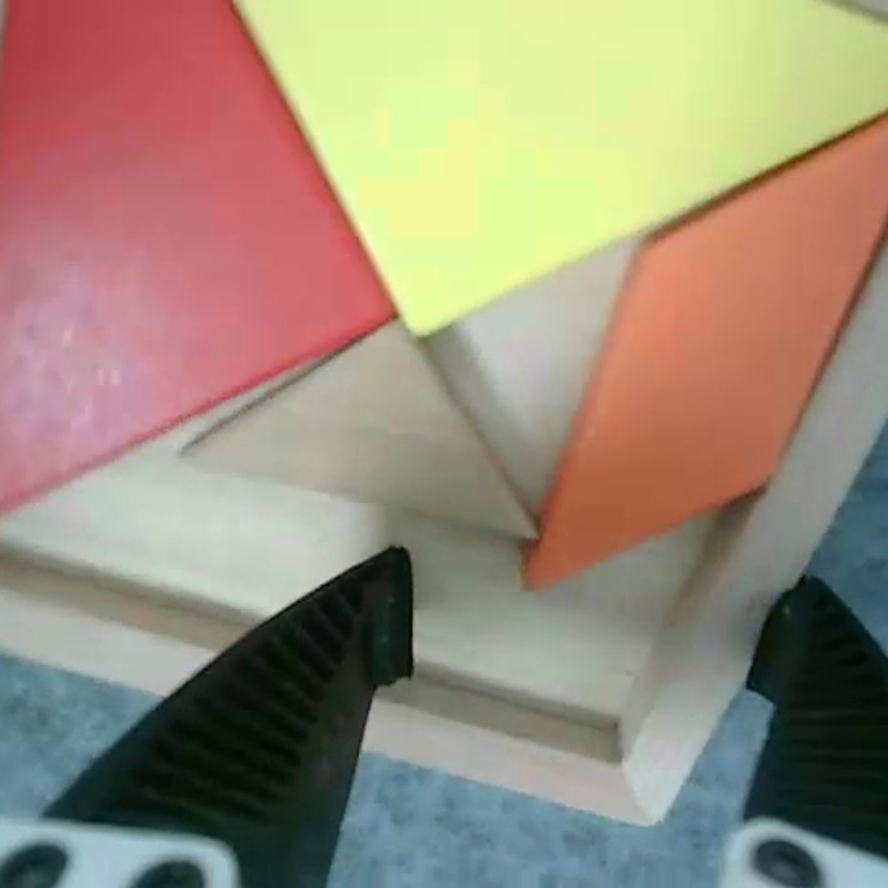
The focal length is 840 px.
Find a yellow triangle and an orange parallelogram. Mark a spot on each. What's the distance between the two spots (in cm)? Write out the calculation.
Yellow triangle: at (578, 128), depth ≈ 10.5 cm
Orange parallelogram: at (727, 352), depth ≈ 11.3 cm
Gap across the image ≈ 3.5 cm
Depth gap = 11.3 − 10.5 = 0.8 cm
Distance = √(gap across the image² + depth gap²) = √(3.5² + 0.8²) = 3.6 cm
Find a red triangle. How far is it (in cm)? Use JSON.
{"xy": [134, 278], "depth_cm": 11.6}
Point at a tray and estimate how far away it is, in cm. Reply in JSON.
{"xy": [742, 628], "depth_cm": 12.6}
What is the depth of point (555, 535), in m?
0.12
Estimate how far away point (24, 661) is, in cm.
13.2
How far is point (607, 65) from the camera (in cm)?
10.3
